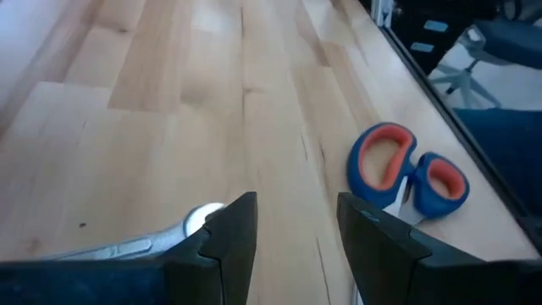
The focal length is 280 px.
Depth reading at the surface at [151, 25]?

~25.0 cm

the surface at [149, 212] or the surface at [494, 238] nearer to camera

the surface at [149, 212]

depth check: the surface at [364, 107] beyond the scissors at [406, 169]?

yep

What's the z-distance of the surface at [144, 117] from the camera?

~17.9 cm

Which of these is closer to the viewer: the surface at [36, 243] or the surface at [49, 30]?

the surface at [36, 243]

